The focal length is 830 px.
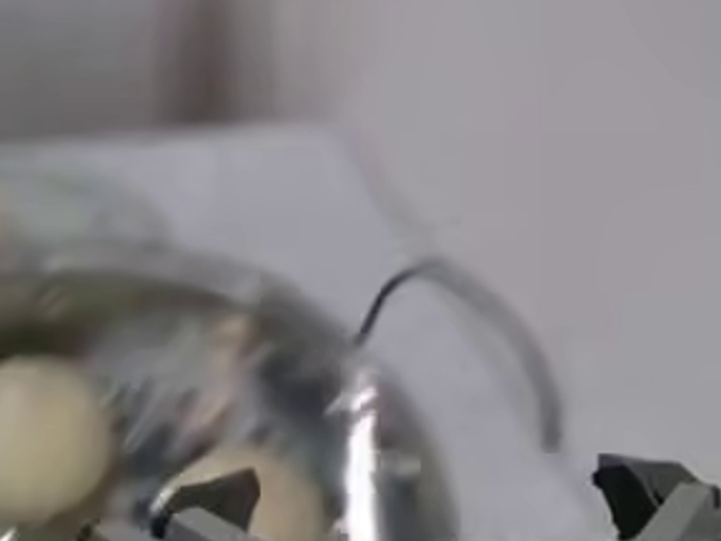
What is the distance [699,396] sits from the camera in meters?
0.496

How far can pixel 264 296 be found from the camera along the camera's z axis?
40.9cm

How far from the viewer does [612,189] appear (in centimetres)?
54.2

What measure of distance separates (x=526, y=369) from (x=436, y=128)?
231 millimetres

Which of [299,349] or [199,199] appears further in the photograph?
[199,199]

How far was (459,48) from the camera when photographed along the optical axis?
2.263 ft

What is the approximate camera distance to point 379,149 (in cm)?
84.0

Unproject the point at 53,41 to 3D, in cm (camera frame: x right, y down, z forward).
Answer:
(-37.8, -28.3, 103.4)

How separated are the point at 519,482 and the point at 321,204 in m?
0.337

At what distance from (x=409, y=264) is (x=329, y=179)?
0.449 feet

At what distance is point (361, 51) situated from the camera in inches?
33.21

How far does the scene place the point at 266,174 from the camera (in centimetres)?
83.6

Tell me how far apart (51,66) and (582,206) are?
75.7 centimetres

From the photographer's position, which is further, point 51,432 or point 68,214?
point 68,214

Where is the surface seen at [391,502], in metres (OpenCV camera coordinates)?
(0.014, 0.101, 0.359)

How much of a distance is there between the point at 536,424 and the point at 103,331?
37.1 cm

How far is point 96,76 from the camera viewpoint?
1.090 meters

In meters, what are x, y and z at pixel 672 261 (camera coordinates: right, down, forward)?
(0.192, -0.005, 0.500)

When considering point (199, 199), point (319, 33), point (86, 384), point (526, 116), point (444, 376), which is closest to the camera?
point (86, 384)

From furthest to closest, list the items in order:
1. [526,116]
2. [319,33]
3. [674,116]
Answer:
[319,33] → [526,116] → [674,116]

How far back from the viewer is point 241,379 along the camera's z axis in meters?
0.424

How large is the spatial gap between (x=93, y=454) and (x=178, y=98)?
104.0 cm

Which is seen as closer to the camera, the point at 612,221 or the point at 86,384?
the point at 86,384
